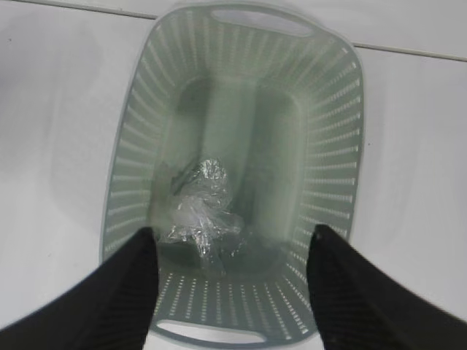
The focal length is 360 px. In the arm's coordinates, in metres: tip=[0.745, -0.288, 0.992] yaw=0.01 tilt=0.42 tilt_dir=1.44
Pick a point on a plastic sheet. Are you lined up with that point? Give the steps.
Plastic sheet: pixel (201, 211)
Where the gripper would land: (215, 192)
Offset right in the image ≈ -0.011 m
Offset up in the image ≈ -0.014 m
Image right, in the arm's axes = (cos(yaw), sin(yaw)) = (cos(0.01), sin(0.01)) = (1.000, 0.010)
Image up, in the arm's axes = (-sin(yaw), cos(yaw)) = (-0.010, 1.000)
Move = offset right × image right + offset up × image up = -0.011 × (1.000, 0.010) + (-0.014) × (-0.010, 1.000) = (-0.011, -0.014) m
Goal = tip + move = (0.745, -0.288) + (-0.011, -0.014) = (0.734, -0.302) m
Length of the move = √((-0.011)² + (-0.014)²) = 0.018 m
Lined up (within 0.02 m)? 0.018 < 0.02, so yes
